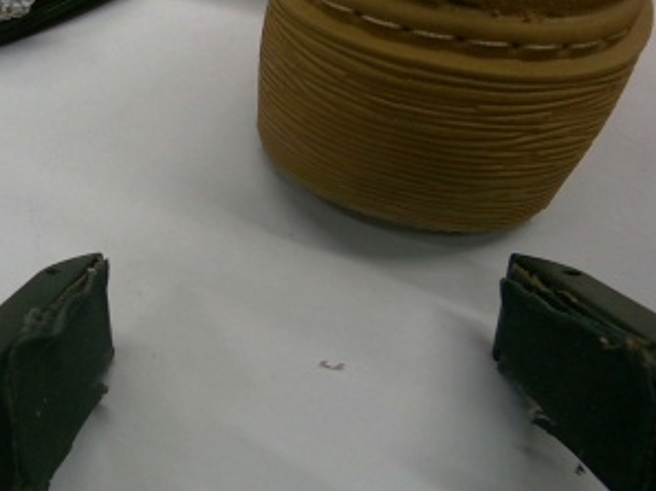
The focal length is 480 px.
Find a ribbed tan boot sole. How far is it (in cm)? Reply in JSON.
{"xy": [434, 106], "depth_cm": 8.9}
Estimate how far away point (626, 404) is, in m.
0.06
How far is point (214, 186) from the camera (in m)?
0.13
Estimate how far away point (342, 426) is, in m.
0.09
